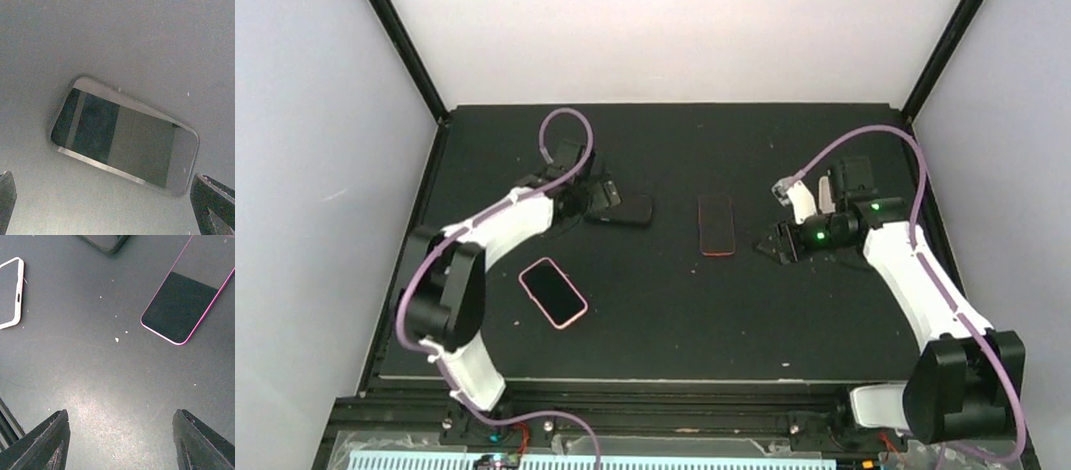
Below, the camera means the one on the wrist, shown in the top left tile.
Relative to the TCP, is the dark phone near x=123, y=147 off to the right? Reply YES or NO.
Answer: YES
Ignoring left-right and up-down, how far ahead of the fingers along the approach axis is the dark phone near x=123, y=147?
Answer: 8.8 centimeters
